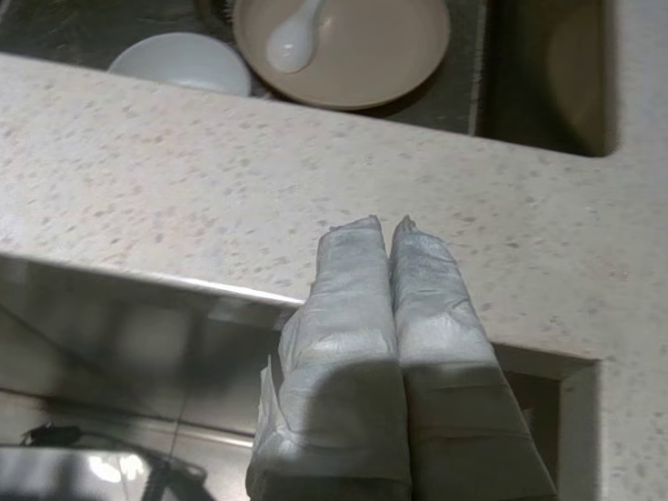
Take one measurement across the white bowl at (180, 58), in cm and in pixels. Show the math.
Real size ≈ 11.0 cm
Endpoints: (127, 49), (247, 70)
Size in the image = √((247 - 127)² + (70 - 49)²) = 122 px
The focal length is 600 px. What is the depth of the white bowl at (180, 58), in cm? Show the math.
Distance = focal length × real size / size in the image = 600 × 11.0 / 122 = 54.1 cm
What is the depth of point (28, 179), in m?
0.27
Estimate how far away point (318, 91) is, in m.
0.56
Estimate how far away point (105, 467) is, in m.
0.82
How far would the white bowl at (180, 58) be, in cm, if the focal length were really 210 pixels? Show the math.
Distance = focal length × real size / size in the image = 210 × 11.0 / 122 = 18.9 cm
